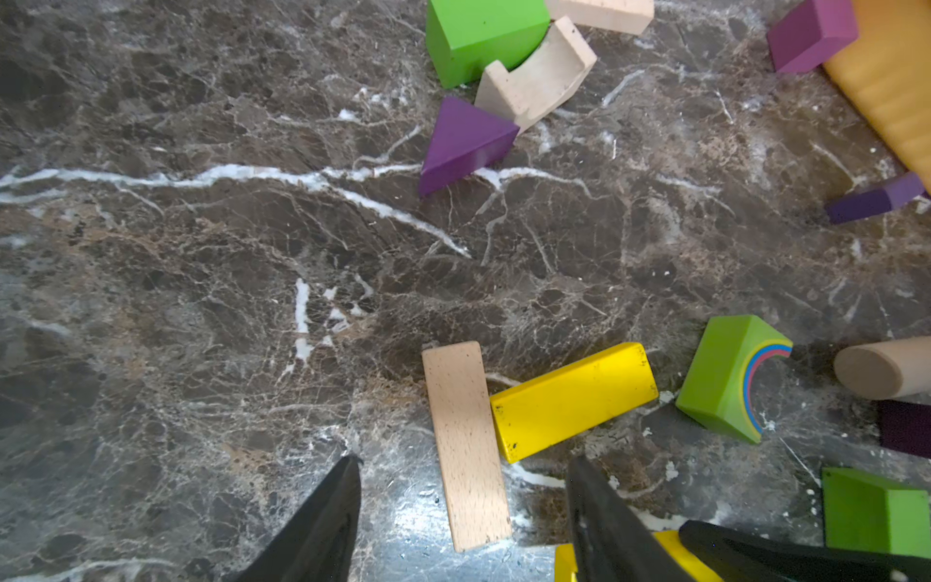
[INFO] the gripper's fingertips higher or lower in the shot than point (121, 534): higher
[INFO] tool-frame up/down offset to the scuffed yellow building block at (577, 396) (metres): down: 0.035
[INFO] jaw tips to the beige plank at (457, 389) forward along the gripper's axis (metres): 0.060
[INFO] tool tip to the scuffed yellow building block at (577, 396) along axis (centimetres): 6.5
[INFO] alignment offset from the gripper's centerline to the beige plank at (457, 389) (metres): left: 0.002; down: 0.026
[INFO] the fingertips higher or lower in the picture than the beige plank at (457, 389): lower
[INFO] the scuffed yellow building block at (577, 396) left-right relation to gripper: right
